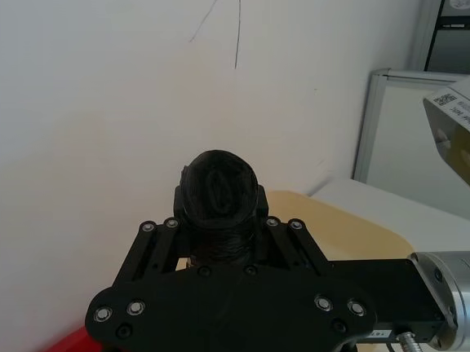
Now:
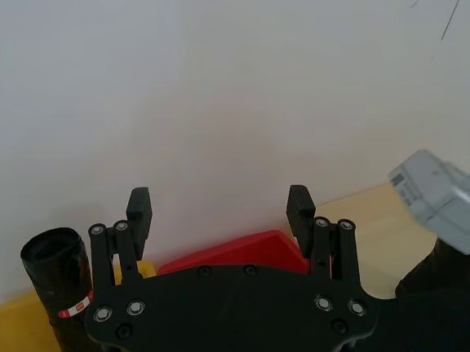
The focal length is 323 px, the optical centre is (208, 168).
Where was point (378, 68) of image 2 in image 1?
[174, 107]
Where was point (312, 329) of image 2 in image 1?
on the gripper
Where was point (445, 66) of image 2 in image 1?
[249, 92]
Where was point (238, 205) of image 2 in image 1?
[33, 305]
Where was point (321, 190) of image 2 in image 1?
hidden
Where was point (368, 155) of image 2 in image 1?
hidden
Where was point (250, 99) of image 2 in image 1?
[3, 178]
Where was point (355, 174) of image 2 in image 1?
hidden
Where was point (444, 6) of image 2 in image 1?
[228, 36]
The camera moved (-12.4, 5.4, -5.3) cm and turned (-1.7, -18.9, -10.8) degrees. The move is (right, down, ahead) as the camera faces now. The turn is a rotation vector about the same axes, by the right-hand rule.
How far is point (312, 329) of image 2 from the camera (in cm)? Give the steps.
In image 1: it moves with the camera, so can't triangulate
Depth by eye ≈ 9.4 cm
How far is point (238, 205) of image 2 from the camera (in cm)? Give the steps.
In image 1: (33, 305)
Lens distortion: small
Without the rotation = (33, 305) rotated by (1.7, 18.9, 10.8) degrees = (136, 257)
Shift in x = 136 - 238 = -102 px
Pixels from centre = 136 - 208 = -72 px
Depth = (focal length · move right - pixels from centre · move ahead) / shift = (323 · (-12.4) - (-72) · (-5.3)) / (-102) = (-4005.2 - 381.6) / (-102) = -4386.8 / (-102) = 43.0 cm
